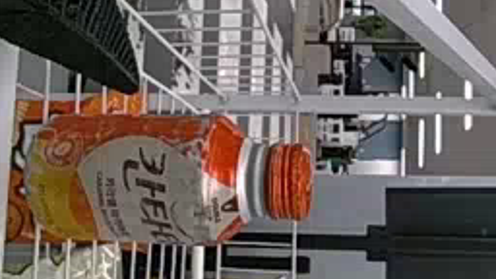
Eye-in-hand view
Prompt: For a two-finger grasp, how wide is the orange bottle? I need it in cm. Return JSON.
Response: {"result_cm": 5.9}

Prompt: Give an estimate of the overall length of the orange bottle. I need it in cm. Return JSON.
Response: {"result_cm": 13.1}

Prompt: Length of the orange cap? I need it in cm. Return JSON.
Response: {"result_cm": 3.4}

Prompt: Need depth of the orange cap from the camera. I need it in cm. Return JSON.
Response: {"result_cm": 19.2}

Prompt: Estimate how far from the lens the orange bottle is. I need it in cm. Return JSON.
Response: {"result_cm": 18.3}

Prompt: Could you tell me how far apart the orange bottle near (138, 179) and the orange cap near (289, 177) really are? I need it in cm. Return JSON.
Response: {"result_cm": 6.6}

